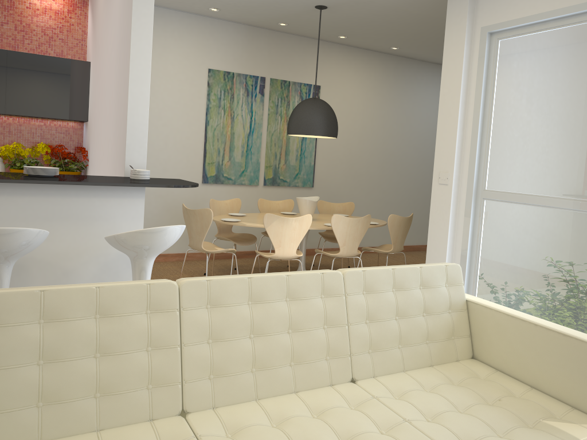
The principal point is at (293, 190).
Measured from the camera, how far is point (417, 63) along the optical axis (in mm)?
8356

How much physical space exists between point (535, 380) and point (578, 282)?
1707 mm

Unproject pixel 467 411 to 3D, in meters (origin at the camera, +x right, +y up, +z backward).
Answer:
(0.73, -0.93, -2.13)

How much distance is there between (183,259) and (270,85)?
105 inches

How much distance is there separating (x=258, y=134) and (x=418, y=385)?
5.12 meters

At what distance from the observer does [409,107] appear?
27.4 feet

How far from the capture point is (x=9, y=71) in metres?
5.24

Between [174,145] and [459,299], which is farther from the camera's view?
[174,145]

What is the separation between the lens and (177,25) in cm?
639

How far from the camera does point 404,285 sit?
2.54 metres

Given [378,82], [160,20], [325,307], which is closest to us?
[325,307]

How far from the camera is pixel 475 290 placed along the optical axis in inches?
179

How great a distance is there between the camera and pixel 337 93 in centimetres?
764

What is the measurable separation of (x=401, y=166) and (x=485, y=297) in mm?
4133

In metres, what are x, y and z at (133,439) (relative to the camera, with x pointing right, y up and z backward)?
(-0.54, -0.84, -1.72)

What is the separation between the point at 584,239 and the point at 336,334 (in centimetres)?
242

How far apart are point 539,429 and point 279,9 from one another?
522 cm

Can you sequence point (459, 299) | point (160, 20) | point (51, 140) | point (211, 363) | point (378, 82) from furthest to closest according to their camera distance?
point (378, 82) → point (160, 20) → point (51, 140) → point (459, 299) → point (211, 363)

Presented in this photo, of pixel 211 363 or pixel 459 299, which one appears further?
pixel 459 299

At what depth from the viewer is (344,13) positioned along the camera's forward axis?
604cm

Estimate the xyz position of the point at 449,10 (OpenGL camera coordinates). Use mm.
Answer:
(1448, 1676, -4721)

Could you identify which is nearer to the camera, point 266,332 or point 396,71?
point 266,332

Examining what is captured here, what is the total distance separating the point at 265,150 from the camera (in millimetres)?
7128
